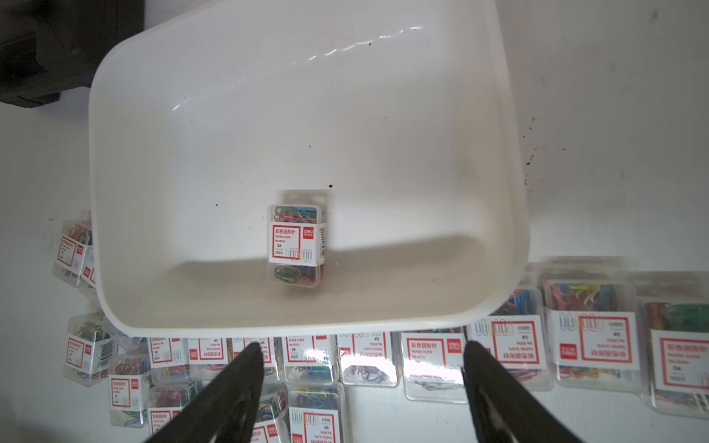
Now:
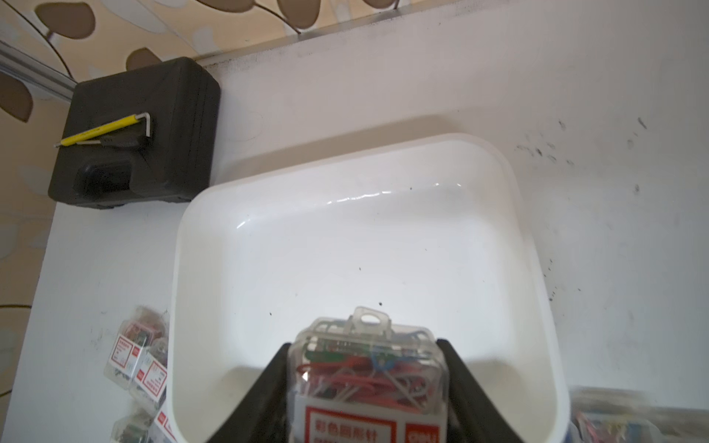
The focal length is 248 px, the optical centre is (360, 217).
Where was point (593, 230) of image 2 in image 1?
[590, 75]
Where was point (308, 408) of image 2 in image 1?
moved
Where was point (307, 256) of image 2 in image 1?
[252, 138]
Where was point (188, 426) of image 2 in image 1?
[128, 313]
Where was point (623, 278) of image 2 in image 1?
[619, 131]
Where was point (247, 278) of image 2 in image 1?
[190, 169]
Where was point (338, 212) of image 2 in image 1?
[287, 83]
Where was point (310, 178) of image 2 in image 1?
[242, 28]
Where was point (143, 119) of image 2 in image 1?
out of view
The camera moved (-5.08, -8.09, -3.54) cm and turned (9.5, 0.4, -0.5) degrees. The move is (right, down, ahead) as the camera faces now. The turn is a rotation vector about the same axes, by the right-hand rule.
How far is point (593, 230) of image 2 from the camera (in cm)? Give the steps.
Same point in image 1: (590, 75)
Lens distortion: small, but non-square pixels can throw off triangulation
Depth by eye ≈ 24.5 cm
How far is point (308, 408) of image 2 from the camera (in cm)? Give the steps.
Same point in image 1: it moved, so can't triangulate
Depth by eye ≈ 7.7 cm
